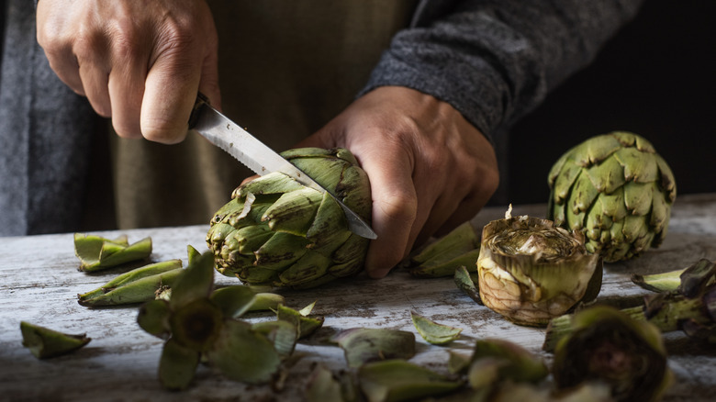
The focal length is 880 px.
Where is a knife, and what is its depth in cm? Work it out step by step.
Pixel: (259, 154)
Edge pixels: (193, 110), (376, 235)
Span in pixels = sqrt((376 - 193)^2 + (235 - 110)^2) = 222 px
Real span ≈ 11.5 cm
Distance from the camera = focal length * real span / span in pixels = 880 * 11.5 / 222 = 45.6 cm
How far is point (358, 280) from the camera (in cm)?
44.6
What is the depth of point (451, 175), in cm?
49.9
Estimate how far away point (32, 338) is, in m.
0.365
